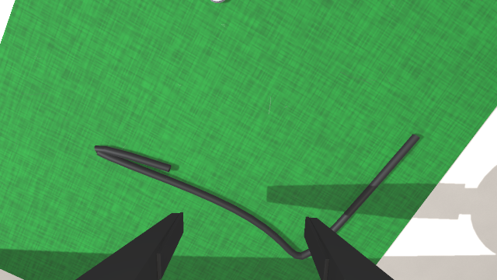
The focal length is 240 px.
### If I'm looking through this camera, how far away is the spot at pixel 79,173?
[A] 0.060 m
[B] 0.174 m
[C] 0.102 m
[B] 0.174 m

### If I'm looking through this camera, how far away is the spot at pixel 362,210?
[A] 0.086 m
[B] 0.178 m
[B] 0.178 m

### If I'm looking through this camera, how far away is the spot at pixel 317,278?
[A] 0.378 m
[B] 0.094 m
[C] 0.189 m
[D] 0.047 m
[C] 0.189 m

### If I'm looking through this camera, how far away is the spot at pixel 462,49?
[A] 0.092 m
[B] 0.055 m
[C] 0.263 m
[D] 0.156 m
[D] 0.156 m

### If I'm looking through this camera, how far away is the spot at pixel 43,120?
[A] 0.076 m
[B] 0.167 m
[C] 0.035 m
[B] 0.167 m

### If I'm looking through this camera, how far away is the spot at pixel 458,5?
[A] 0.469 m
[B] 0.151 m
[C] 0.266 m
[B] 0.151 m

